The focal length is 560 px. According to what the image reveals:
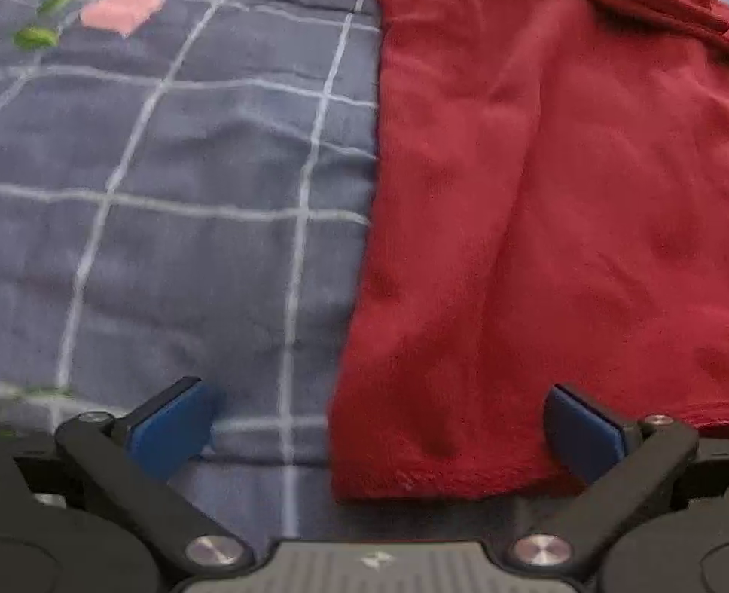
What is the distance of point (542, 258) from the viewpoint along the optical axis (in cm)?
20.3

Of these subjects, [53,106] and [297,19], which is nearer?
[53,106]

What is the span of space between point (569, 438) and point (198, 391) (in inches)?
3.62

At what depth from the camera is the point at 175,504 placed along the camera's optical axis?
0.238ft

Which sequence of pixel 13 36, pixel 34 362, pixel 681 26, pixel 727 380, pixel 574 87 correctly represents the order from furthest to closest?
pixel 681 26 → pixel 574 87 → pixel 13 36 → pixel 727 380 → pixel 34 362

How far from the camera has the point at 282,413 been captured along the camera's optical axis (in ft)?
0.512

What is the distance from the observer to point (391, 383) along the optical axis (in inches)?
5.93

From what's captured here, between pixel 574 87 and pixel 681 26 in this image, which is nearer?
pixel 574 87

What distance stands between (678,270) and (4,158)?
27.8cm

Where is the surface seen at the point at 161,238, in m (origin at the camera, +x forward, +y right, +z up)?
(0.174, -0.067, 0.018)

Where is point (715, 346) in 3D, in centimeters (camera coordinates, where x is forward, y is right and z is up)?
(18.0, 13.1, -2.1)

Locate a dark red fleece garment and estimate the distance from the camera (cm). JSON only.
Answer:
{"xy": [584, 199], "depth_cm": 23.2}

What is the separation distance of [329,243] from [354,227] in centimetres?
1.2

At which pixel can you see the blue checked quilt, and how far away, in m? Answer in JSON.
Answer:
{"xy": [71, 152], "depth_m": 0.183}

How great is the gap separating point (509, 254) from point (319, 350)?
0.079m

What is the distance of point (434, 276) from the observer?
17.0cm

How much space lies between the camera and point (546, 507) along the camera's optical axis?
0.154 meters

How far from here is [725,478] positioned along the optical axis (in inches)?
3.21

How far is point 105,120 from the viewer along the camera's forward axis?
19.4 centimetres
